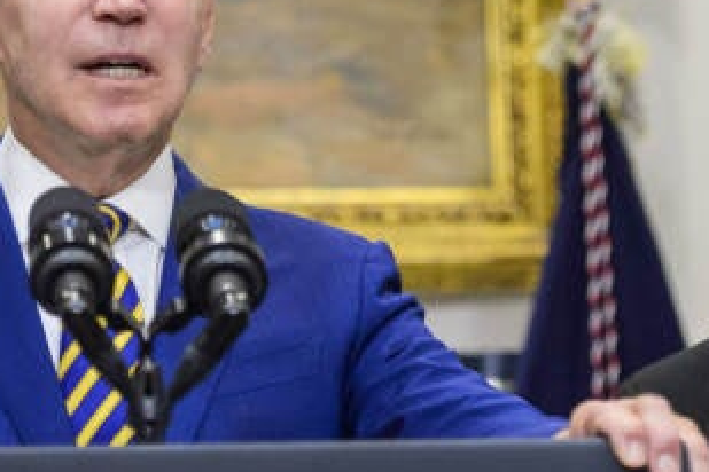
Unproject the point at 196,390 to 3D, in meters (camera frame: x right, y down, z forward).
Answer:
(-0.17, 0.16, 2.36)

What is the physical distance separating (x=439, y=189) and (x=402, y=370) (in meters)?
2.73

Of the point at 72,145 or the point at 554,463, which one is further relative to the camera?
the point at 72,145

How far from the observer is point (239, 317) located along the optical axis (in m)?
1.90

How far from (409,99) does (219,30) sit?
0.47 m

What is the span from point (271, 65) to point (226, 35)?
13cm

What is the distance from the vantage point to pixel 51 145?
2.51 metres

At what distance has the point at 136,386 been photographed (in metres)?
1.95

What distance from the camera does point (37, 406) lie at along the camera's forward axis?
91.1 inches

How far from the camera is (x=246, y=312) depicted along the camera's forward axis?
6.25 ft

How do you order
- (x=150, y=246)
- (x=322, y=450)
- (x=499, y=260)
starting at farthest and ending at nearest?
1. (x=499, y=260)
2. (x=150, y=246)
3. (x=322, y=450)

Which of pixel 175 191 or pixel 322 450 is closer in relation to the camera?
pixel 322 450

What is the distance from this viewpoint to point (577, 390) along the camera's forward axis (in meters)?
4.90

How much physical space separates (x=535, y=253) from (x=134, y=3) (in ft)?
9.05

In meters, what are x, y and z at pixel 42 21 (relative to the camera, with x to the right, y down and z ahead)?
(-0.34, -0.23, 2.48)

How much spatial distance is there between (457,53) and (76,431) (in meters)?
3.05

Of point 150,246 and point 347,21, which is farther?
point 347,21

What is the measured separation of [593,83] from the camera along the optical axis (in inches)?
195

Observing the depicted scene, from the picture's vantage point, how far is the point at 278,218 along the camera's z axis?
2.54 meters

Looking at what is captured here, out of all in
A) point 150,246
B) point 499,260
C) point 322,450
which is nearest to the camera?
point 322,450

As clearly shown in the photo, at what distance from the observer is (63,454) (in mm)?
1827

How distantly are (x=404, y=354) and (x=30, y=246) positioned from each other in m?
0.65

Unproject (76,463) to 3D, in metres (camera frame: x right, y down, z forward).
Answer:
(-0.22, 0.18, 1.82)
